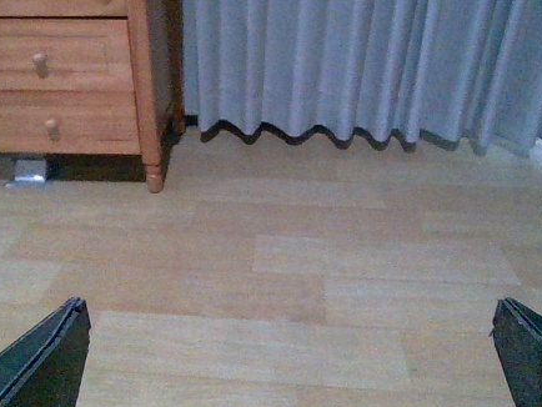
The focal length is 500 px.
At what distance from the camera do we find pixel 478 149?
1.374 m

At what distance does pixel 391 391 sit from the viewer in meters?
0.738

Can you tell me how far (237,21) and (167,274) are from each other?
63.0cm

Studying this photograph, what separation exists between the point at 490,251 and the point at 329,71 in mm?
566

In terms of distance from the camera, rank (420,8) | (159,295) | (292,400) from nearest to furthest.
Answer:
1. (292,400)
2. (159,295)
3. (420,8)

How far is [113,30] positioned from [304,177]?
0.586 meters

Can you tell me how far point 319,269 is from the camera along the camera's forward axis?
0.979m

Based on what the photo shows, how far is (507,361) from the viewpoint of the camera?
9.8cm

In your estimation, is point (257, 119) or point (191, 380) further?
point (257, 119)

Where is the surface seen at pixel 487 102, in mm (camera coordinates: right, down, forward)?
(536, -249, 1254)

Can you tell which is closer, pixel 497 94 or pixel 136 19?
pixel 136 19

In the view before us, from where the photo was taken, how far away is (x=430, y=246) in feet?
3.464

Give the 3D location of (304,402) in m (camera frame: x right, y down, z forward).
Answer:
(0.047, 0.286, 0.713)

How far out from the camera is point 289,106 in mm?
1302

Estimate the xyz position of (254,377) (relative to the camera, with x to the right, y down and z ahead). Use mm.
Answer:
(-26, 263, 747)

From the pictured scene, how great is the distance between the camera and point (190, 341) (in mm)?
802

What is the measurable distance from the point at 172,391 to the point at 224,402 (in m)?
0.078

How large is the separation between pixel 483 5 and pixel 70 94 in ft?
2.998

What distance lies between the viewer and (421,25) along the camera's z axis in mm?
1186

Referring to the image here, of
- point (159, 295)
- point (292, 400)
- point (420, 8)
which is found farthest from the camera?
point (420, 8)

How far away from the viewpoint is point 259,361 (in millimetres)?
774

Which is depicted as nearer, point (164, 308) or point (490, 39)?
point (164, 308)

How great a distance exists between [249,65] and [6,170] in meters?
0.681
